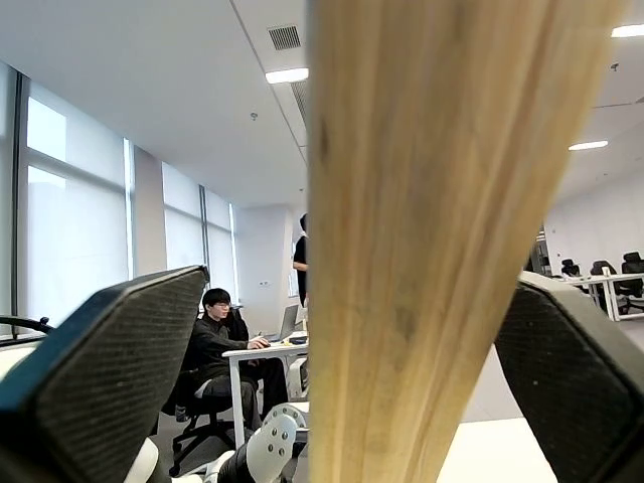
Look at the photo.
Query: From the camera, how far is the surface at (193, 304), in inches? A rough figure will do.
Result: 3
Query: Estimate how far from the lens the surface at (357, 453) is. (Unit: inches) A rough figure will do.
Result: 3
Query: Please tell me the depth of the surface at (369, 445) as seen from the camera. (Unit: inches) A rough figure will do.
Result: 3
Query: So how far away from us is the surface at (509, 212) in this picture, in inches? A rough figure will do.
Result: 2
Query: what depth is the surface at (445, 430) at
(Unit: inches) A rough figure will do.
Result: 3
